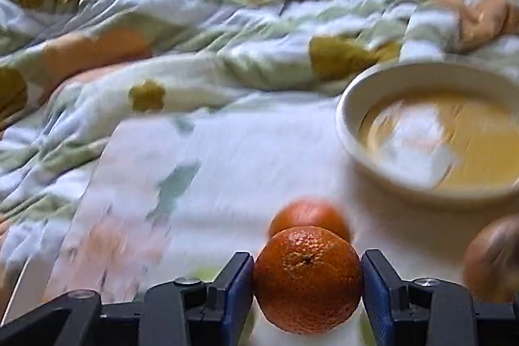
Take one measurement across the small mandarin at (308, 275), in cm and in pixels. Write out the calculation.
Physical size: about 3.2 cm
Edge pixels: (308, 226), (308, 334)
Size in pixels = 334 - 226 = 108 px
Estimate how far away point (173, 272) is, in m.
0.332
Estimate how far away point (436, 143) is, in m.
0.414
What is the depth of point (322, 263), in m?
0.133
